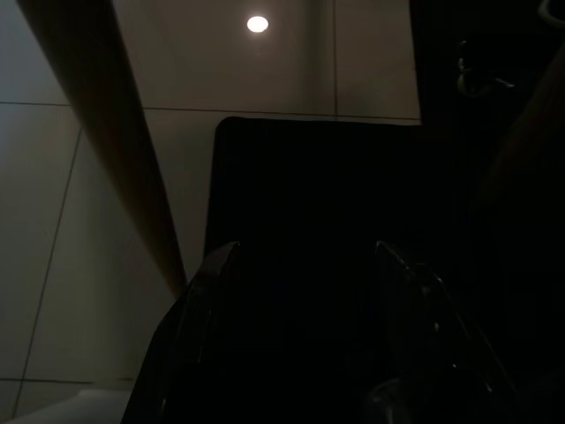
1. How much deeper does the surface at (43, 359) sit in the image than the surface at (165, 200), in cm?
29 cm
